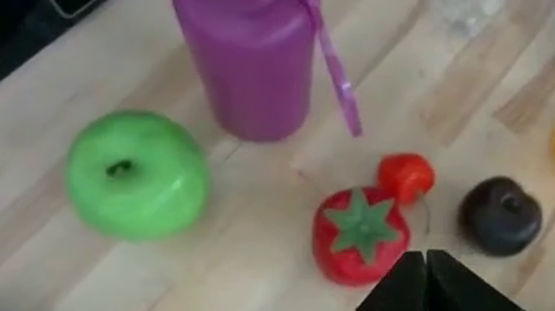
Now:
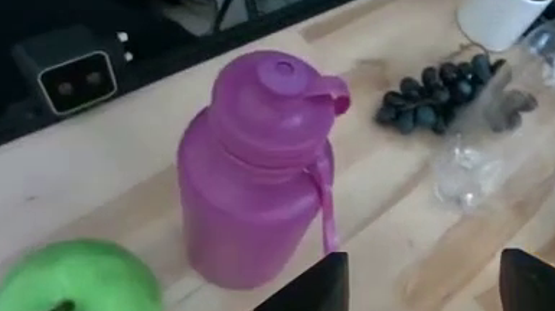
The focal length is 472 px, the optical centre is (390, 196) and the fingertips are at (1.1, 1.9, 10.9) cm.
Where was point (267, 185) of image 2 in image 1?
[258, 9]
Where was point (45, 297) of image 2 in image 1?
[106, 158]
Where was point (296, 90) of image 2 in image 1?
out of view
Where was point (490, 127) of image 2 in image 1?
out of view
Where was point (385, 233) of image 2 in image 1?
[395, 69]
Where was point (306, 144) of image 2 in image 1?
out of view
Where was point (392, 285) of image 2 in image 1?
[410, 115]
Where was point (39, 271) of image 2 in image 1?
[95, 138]
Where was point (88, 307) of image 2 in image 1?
[142, 162]
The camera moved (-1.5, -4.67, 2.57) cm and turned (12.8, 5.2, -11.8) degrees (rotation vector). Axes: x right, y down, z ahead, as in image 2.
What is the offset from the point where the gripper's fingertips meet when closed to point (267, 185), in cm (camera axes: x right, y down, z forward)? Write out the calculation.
Same point in image 1: (258, 9)
Lens distortion: small
Without the rotation = (258, 9) rotated by (-12.8, -5.2, 11.8) degrees = (250, 93)
Disparity in y = 93 − 185 = -92 px
Pixels from centre = 93 − 196 = -103 px
Depth = (focal length × move down − pixels from centre × move ahead) / disparity = (472 × (-4.67) − (-103) × 2.57) / (-92) = (-2204.24 − (-264.71)) / (-92) = -1939.53 / (-92) = 21.1 cm
Right of the camera = (x − centre x) × depth / focal length = (267 − 390) × 21.1 / 472 = -5.5 cm
Down from the camera = (y − centre y) × depth / focal length = (185 − 196) × 21.1 / 472 = -0.5 cm
Offset = (right, down, depth) − fingertips = (-5.5, -0.5, 21.1) − (1.1, 1.9, 10.9) = (-6.6, -2.4, 10.2) cm
Would closing now pinch that exact spot? no
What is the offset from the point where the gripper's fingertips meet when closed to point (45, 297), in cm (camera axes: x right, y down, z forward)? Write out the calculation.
Same point in image 1: (106, 158)
Lens distortion: small
Without the rotation = (106, 158) rotated by (-12.8, -5.2, 11.8) degrees = (50, 199)
Disparity in y = 199 − 297 = -98 px
Pixels from centre = 199 − 196 = 3 px
Depth = (focal length × move down − pixels from centre × move ahead) / disparity = (472 × (-4.67) − 3 × 2.57) / (-98) = (-2204.24 − 7.71) / (-98) = -2211.95 / (-98) = 22.6 cm
Right of the camera ≈ -16.8 cm
Down from the camera ≈ 4.9 cm
Offset = (right, down, depth) − fingertips = (-16.8, 4.9, 22.6) − (1.1, 1.9, 10.9) = (-17.9, 3.0, 11.7) cm
Would closing now pinch that exact spot? no
